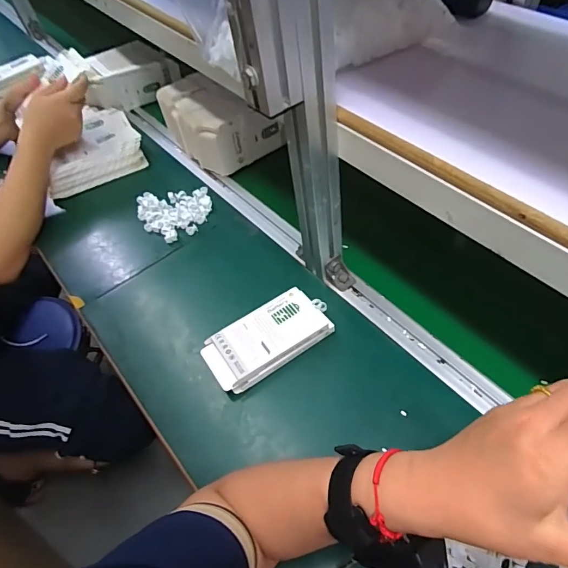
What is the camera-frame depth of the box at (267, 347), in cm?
53.5
